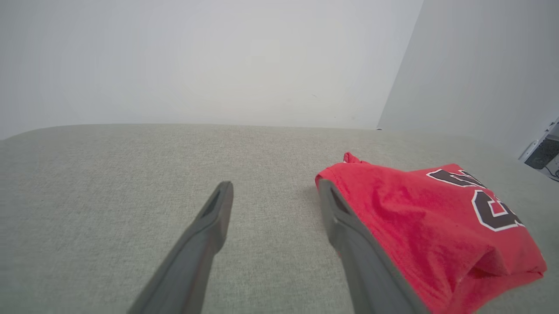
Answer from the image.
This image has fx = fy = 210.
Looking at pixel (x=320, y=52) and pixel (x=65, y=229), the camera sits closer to pixel (x=65, y=229).
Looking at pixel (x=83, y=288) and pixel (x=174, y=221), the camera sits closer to pixel (x=83, y=288).
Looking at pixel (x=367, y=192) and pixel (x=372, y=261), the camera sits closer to pixel (x=372, y=261).
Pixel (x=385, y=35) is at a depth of 23.4 inches.
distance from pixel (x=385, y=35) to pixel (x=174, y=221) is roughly 27.0 inches
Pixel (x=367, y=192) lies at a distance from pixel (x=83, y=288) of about 10.0 inches.
